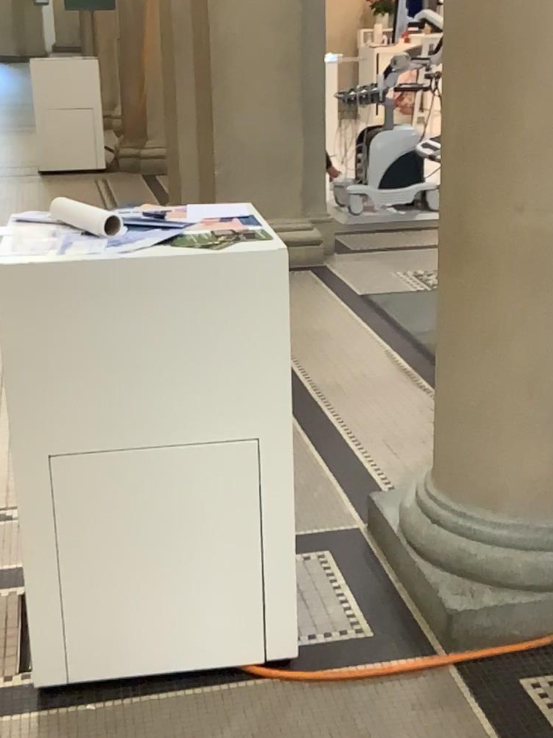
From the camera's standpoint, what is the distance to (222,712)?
2.57 metres

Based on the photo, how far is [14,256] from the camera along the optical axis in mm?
2409

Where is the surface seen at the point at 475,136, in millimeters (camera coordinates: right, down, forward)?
(450, -527, 2642)

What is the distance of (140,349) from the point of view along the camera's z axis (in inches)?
96.2

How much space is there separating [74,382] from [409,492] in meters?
1.03

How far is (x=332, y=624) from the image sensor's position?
9.49 feet

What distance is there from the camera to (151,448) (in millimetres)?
2511

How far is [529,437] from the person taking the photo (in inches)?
110

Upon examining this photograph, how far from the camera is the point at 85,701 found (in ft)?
8.56

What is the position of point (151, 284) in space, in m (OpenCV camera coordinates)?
(-0.26, -0.17, 2.41)

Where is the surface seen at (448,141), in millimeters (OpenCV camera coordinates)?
(394, -523, 2688)

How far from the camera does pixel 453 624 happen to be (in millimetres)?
2822

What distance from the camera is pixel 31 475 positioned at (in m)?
2.48
